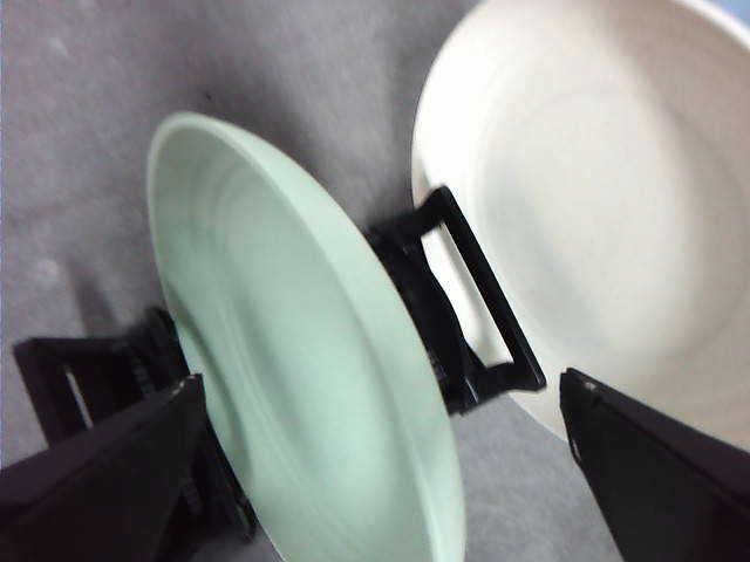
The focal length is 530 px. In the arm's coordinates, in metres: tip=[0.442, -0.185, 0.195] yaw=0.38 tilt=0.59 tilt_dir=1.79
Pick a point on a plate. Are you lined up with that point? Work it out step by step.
Plate: at (306, 374)
Spot straight below the gripper: (383, 389)
Gap right in the picture: about -0.024 m
Gap up in the picture: about 0.008 m
Picture right, in the arm's axes = (cos(yaw), sin(yaw)) = (cos(0.38), sin(0.38)) = (0.929, 0.371)
Picture up, in the arm's axes = (-sin(yaw), cos(yaw)) = (-0.371, 0.929)
Move = gap right * picture right + gap up * picture up = -0.024 * (0.929, 0.371) + 0.008 * (-0.371, 0.929) = (-0.025, -0.001) m
Target = tip + move = (0.442, -0.185) + (-0.025, -0.001) = (0.417, -0.186) m
Length of the move = sqrt((-0.025)^2 + (-0.001)^2) = 0.025 m
Lined up (within 0.02 m)? 0.025 >= 0.02, so no
